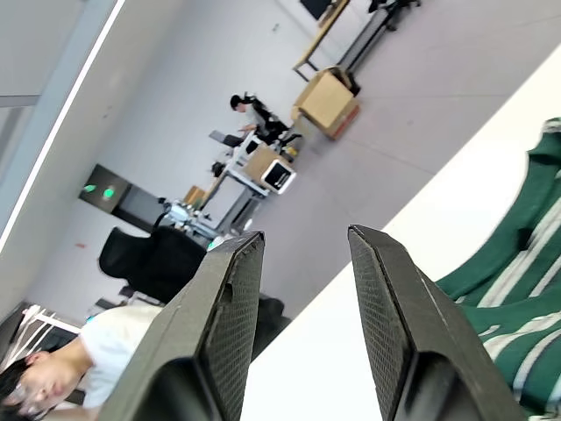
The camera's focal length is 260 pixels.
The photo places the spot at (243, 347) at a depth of 2.8 in.
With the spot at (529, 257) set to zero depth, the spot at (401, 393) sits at -6.5 in.
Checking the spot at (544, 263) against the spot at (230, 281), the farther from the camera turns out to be the spot at (544, 263).
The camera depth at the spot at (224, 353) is 2.4 in.
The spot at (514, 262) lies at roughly 9.0 in from the camera.
